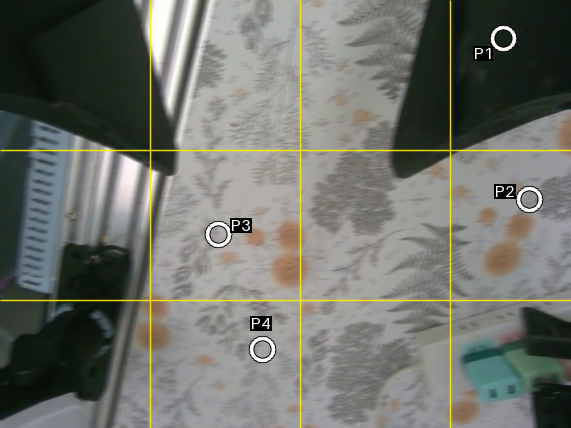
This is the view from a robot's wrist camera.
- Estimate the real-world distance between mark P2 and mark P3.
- 0.335 m
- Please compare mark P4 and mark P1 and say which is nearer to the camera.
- mark P1
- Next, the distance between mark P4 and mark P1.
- 0.405 m
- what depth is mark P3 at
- 0.374 m
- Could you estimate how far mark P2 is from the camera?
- 0.369 m
